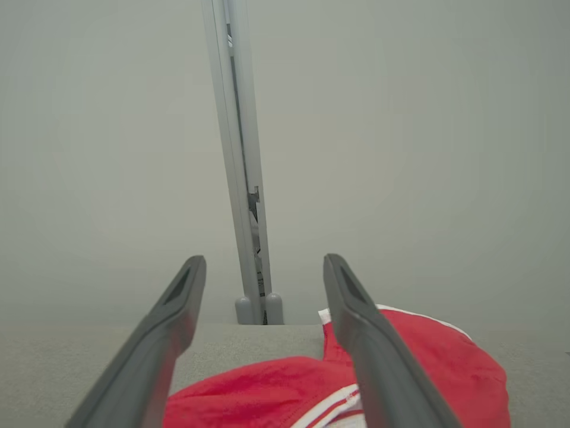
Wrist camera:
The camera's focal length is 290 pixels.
farther-by point <493, 323> vs the red garment seen at <260, 393>: 44.4 cm
farther object (point <424, 392> | point <422, 42>): Point <422, 42>
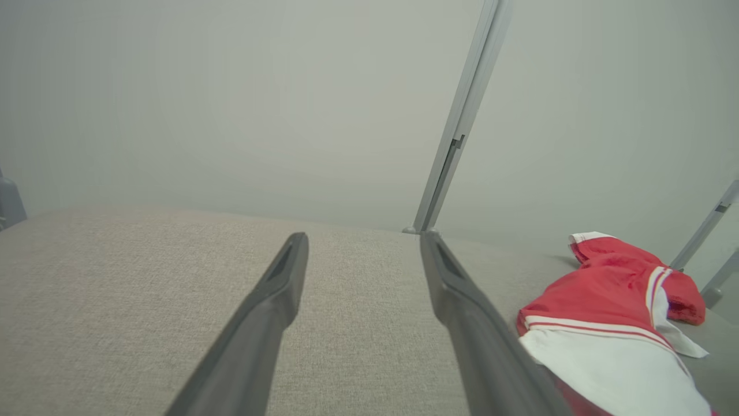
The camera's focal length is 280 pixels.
farther-by point <276, 201> vs the garment seen at <612, 311>: 42.1 cm
farther object (point <62, 271> | point <650, 241>): Point <650, 241>
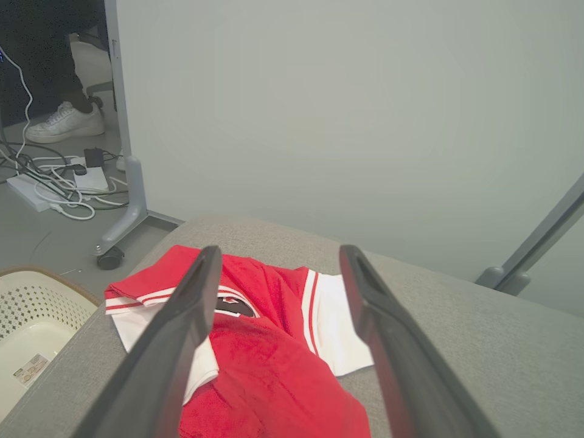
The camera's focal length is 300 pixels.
farther-by point <142, 86> vs point <222, 238>: 20.5 cm
farther object (point <243, 413> | point <36, 302>): Point <36, 302>
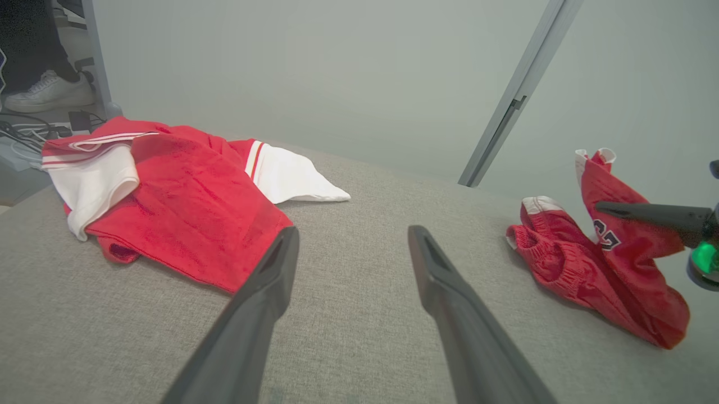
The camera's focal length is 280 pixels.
farther-by point <164, 44> vs the garment seen at <573, 269>: 34.7 cm
farther object (point <285, 247> | point <171, 241>): Point <171, 241>
